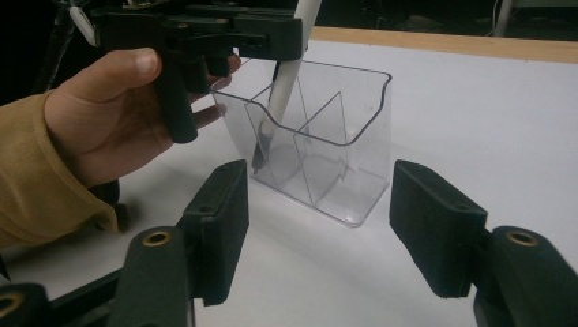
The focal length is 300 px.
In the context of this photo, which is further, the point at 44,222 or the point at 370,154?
the point at 44,222

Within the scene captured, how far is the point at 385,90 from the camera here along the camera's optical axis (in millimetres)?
185

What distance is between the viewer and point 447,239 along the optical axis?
6.5 cm

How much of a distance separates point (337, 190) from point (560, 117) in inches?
9.13

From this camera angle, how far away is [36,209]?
0.718ft

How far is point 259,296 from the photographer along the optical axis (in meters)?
0.208

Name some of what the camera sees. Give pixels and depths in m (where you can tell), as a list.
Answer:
- clear holder (361, 136)
- divider (316, 146): 0.187 m

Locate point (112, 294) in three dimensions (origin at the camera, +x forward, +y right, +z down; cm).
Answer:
(6.4, -3.8, 2.9)

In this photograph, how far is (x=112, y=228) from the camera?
11.01 inches

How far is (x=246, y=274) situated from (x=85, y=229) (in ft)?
0.616

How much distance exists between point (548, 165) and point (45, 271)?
1.444 ft

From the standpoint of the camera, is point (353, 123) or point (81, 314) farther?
point (353, 123)

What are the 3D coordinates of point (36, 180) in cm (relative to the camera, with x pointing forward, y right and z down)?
(21.0, -18.0, 1.2)

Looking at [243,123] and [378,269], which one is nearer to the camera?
[378,269]

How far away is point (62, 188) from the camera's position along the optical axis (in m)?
0.219

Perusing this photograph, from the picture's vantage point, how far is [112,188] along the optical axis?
10.39 inches

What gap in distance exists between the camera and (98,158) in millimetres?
235

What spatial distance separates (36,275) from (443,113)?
0.420 m
